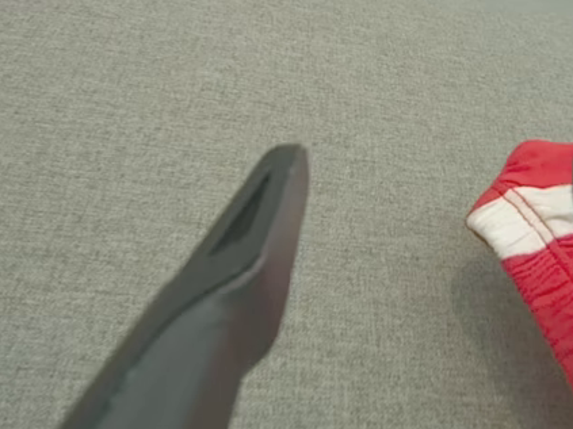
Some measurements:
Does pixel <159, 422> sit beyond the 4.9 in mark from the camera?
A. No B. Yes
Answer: A
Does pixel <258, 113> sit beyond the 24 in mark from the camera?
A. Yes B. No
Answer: B
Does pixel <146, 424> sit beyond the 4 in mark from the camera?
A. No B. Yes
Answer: A
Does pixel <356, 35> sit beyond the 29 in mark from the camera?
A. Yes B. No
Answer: B
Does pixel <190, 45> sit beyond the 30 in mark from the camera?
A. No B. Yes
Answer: A
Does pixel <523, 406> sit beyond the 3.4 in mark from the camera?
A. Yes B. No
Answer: A
